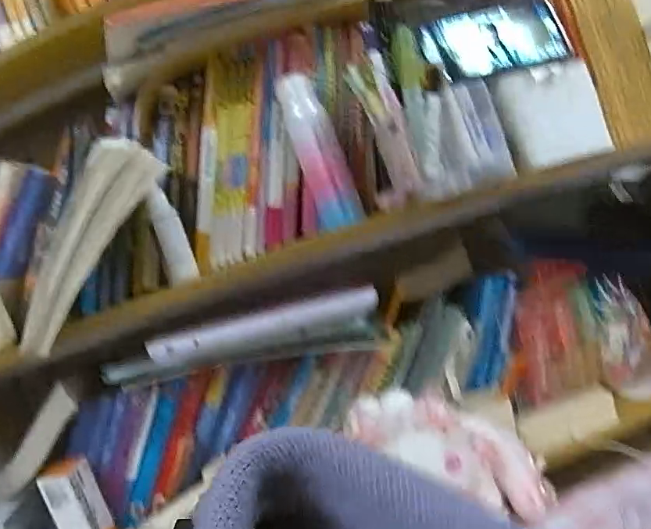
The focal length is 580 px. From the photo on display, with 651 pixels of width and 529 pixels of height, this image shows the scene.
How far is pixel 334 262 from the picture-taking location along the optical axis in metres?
0.656

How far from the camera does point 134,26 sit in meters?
0.486

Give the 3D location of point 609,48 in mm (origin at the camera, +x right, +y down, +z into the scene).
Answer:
(336, -266, 596)

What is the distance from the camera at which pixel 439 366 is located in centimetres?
63.0

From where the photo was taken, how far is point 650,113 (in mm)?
598

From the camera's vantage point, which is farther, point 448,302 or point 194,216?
point 448,302

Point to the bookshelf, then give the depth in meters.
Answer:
(302, 259), 0.541 meters

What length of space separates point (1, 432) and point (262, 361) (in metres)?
0.341

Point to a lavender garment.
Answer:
(380, 516)

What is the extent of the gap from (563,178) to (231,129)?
0.339 metres

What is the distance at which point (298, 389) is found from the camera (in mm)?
617

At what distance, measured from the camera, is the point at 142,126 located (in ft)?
1.934

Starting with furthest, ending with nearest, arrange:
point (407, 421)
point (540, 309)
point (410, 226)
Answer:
1. point (540, 309)
2. point (410, 226)
3. point (407, 421)

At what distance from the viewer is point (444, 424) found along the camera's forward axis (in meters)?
0.487

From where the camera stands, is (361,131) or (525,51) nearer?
(525,51)

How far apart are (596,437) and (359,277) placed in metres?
0.325

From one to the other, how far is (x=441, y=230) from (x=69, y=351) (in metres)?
0.448

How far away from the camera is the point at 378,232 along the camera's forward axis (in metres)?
0.546

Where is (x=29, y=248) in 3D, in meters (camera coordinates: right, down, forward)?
(-0.316, -0.028, 0.574)
